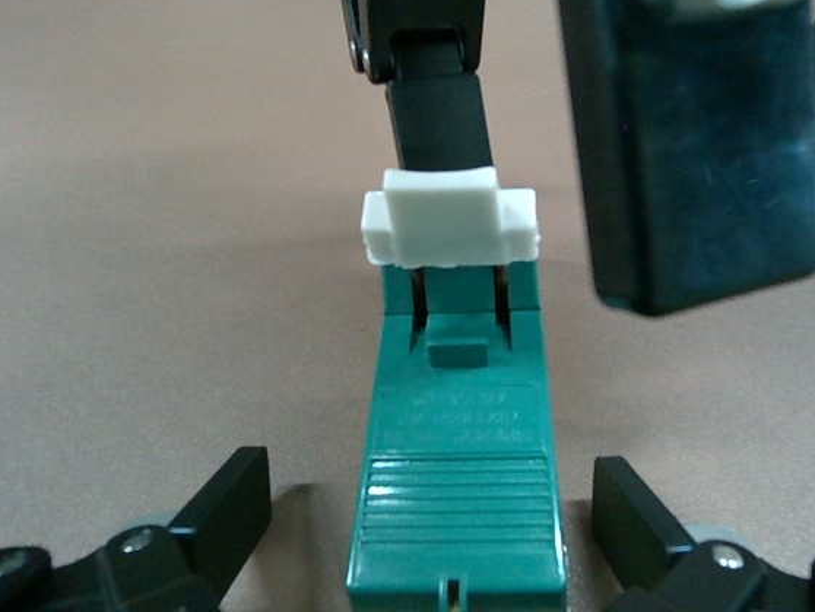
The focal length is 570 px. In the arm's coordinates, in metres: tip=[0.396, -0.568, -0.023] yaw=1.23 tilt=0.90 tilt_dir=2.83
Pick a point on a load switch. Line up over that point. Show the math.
Load switch: pixel (453, 482)
Spot straight below the gripper: (434, 481)
Offset right in the picture ~ 0.008 m
Offset up in the picture ~ -0.020 m
Picture right, in the arm's axes = (cos(yaw), sin(yaw)) = (cos(1.23), sin(1.23)) = (0.334, 0.942)
Picture up, in the arm's axes = (-sin(yaw), cos(yaw)) = (-0.942, 0.334)
Move = offset right * picture right + offset up * picture up = 0.008 * (0.334, 0.942) + (-0.020) * (-0.942, 0.334) = (0.022, 0.001) m
Goal = tip + move = (0.396, -0.568) + (0.022, 0.001) = (0.418, -0.567) m
Length of the move = sqrt(0.022**2 + 0.001**2) = 0.022 m
Lined up already (within 0.02 m)? 0.022 >= 0.02, so no
